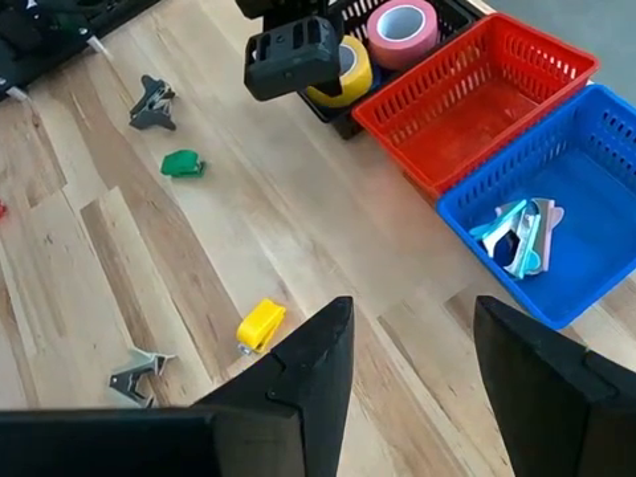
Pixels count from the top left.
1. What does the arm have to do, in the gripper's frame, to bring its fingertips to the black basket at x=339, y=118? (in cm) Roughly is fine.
Left: 4 cm; up: 2 cm; forward: 28 cm
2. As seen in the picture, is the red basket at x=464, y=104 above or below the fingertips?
Above
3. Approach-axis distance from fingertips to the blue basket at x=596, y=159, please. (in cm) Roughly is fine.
25 cm
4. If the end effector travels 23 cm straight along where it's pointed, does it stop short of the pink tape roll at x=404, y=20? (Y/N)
Y
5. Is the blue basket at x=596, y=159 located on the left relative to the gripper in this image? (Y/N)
N
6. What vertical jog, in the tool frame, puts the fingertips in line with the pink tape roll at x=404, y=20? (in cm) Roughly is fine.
Up: 10 cm
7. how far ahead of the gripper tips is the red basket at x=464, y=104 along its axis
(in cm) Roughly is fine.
31 cm
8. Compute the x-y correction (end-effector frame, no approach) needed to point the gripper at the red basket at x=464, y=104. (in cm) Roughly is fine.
Right: 7 cm; up: 3 cm
